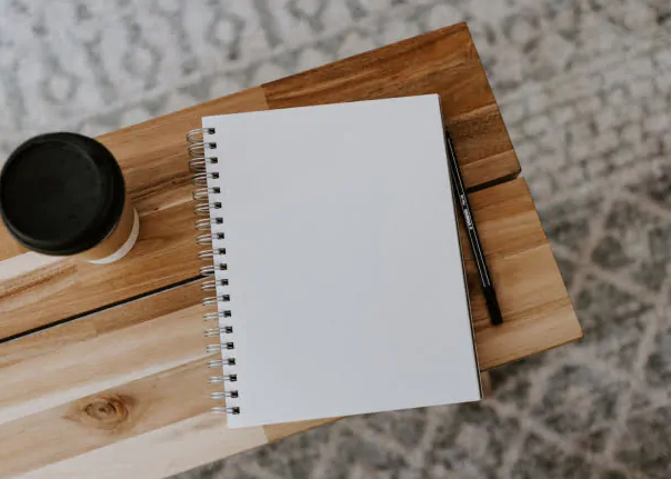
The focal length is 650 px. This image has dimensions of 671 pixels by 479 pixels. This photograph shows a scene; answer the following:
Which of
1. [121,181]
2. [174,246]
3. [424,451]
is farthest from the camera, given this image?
[424,451]

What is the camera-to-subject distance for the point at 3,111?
42.0 inches

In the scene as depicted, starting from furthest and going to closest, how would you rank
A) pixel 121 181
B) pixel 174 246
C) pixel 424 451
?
1. pixel 424 451
2. pixel 174 246
3. pixel 121 181

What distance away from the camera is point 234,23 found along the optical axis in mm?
1099

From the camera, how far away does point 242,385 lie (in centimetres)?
62

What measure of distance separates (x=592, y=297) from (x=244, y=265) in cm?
64

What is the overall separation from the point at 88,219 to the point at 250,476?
60cm

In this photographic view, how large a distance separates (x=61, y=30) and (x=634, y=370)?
3.57ft

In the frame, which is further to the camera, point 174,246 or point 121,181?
point 174,246

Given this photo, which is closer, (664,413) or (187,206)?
(187,206)

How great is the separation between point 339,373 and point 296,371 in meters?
0.04

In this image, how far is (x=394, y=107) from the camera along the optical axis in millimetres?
648

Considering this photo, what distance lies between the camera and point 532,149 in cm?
106

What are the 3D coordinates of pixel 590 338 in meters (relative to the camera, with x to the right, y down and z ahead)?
(0.40, 0.15, 1.01)

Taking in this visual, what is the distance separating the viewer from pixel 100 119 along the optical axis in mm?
1064

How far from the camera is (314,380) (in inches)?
24.2

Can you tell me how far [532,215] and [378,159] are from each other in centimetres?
17

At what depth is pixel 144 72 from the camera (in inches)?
42.6

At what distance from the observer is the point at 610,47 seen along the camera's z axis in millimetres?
1093

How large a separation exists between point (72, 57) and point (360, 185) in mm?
691

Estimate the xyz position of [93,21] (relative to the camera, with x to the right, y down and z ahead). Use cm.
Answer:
(-41, -37, 110)

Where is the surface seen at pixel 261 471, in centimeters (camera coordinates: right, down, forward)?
(-11, 35, 98)

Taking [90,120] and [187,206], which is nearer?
[187,206]
